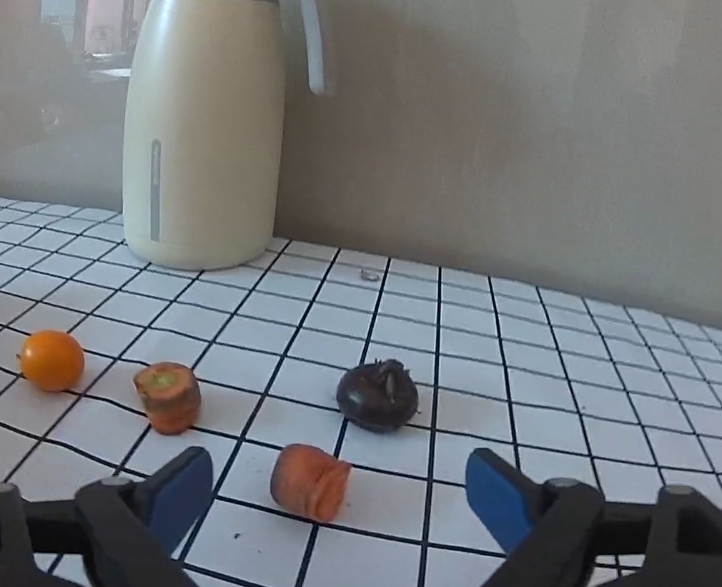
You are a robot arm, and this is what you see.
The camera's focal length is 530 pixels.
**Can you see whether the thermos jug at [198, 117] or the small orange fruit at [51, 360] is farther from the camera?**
thermos jug

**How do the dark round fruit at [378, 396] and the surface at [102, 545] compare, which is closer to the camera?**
surface at [102, 545]

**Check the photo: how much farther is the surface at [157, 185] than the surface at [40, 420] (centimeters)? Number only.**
14.5

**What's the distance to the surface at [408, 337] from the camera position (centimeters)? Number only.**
37.3

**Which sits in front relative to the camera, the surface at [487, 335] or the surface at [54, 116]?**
surface at [487, 335]

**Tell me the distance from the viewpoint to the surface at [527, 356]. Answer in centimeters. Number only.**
37.3

